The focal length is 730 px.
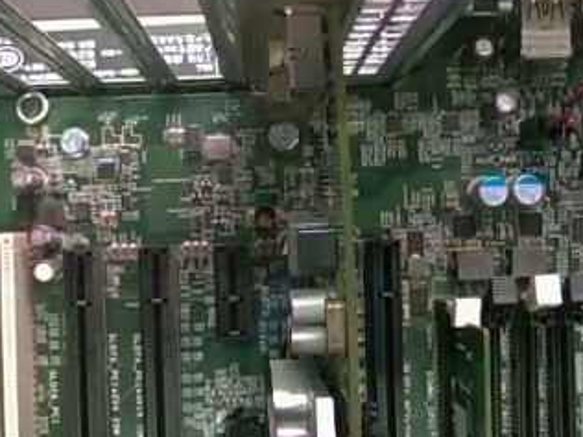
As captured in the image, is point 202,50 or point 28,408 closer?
point 202,50

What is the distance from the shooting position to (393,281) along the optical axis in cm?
19.8

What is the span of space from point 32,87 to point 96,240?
0.148 feet

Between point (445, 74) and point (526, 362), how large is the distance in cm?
8.3

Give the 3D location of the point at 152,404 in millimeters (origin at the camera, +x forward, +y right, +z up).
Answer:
(200, -39, -52)

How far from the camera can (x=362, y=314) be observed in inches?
7.94

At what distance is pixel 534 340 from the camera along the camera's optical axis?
7.88 inches

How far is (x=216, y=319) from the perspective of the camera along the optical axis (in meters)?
0.197

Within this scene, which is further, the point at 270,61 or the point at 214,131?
the point at 214,131

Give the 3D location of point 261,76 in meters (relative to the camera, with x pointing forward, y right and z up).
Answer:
(0.174, -0.007, 0.034)

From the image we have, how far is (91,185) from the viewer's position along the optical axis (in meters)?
0.201

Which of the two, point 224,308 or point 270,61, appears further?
point 224,308

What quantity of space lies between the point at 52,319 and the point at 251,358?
56 mm

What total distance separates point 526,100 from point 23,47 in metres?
0.133

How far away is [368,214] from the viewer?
8.02 inches

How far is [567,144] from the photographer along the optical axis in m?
0.205

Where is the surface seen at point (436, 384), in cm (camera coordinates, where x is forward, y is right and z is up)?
(20.3, 4.0, -4.6)

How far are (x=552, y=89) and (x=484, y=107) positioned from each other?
0.065ft

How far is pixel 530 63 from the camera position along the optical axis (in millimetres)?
199

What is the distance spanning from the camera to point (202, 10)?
13.6 centimetres
